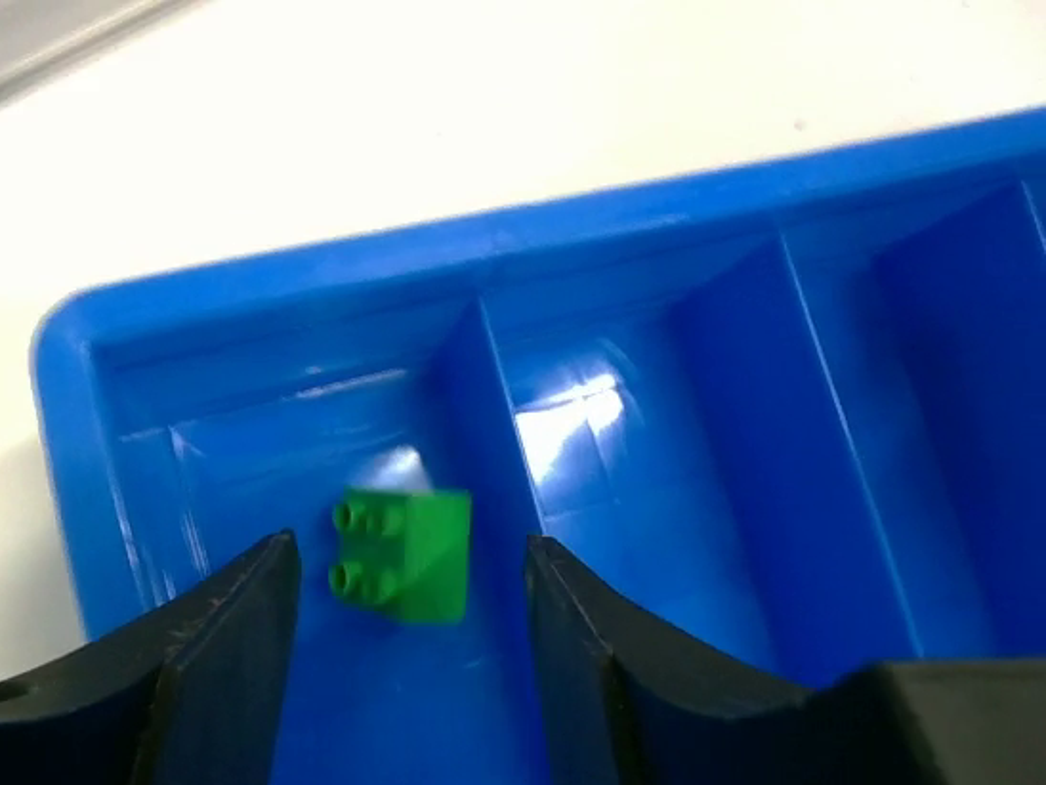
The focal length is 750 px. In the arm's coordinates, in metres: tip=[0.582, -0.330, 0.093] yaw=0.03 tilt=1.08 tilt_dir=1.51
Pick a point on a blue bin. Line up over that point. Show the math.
Blue bin: pixel (754, 382)
Spot straight below the gripper: (397, 559)
Gap right in the image ≈ 0.106 m
Gap up in the image ≈ 0.052 m
Image right, in the arm's axes = (cos(yaw), sin(yaw)) = (cos(0.03), sin(0.03)) = (1.000, 0.030)
Image up, in the arm's axes = (-sin(yaw), cos(yaw)) = (-0.030, 1.000)
Move = gap right · image right + gap up · image up = 0.106 · (1.000, 0.030) + 0.052 · (-0.030, 1.000) = (0.104, 0.055) m
Goal = tip + move = (0.582, -0.330) + (0.104, 0.055) = (0.686, -0.275) m
Length of the move = √(0.104² + 0.055²) = 0.118 m
Lined up to begin with (within 0.02 m)? 0.118 ≥ 0.02, so no
